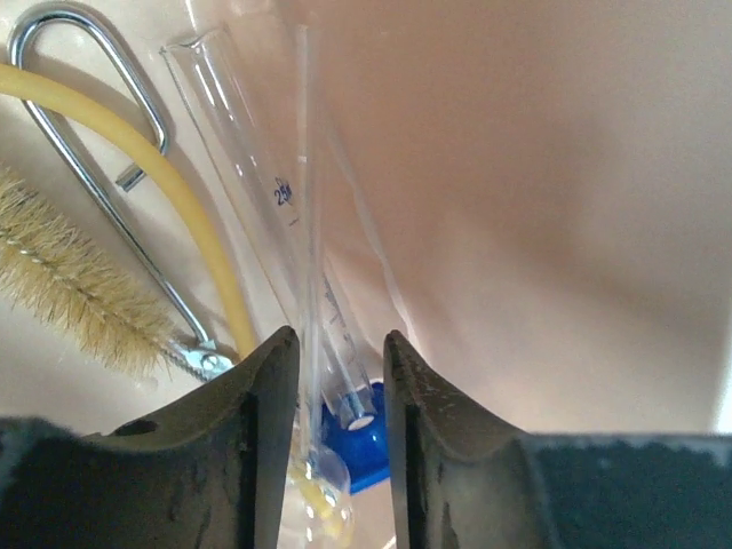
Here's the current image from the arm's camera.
Question: What is the Euclidean distance between the blue cap at (368, 443) and the spot at pixel (283, 40)?
Answer: approx. 15 cm

Question: How far back from the lens is the spot at pixel (506, 506)?
Answer: approx. 4 cm

Question: The spot at pixel (18, 292) vs the blue cap at (368, 443): is the first one nearer the camera?
Answer: yes

Question: What's the z-distance of the spot at pixel (98, 145) from the camera?
Answer: approx. 14 cm

